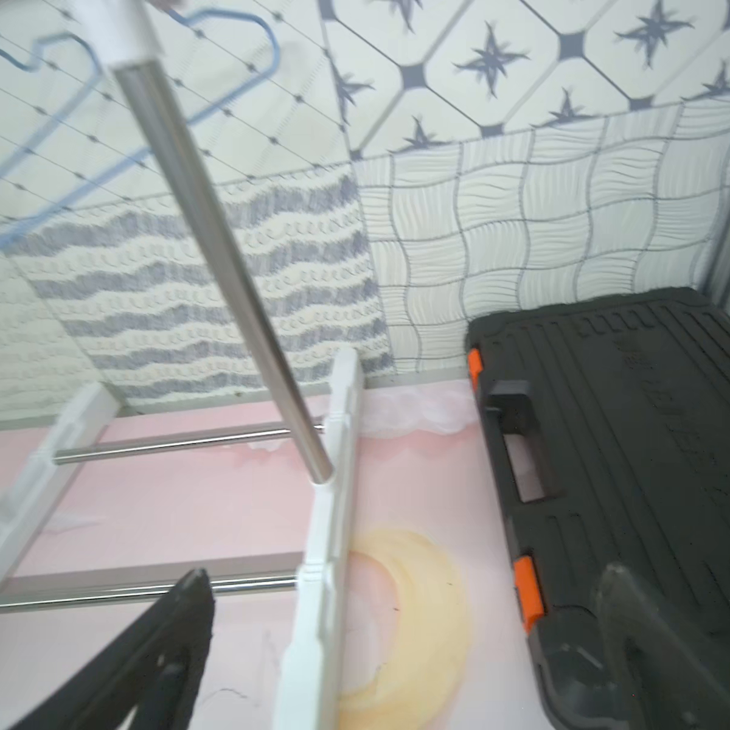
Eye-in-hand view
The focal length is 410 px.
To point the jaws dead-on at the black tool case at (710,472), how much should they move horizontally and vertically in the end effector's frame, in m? Shift 0.239 meters to the right and 0.131 meters down.
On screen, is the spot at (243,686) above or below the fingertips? The spot at (243,686) appears below the fingertips in the image.
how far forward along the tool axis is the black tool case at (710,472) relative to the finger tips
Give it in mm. About 188 millimeters.
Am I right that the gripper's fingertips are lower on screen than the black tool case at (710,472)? Yes.
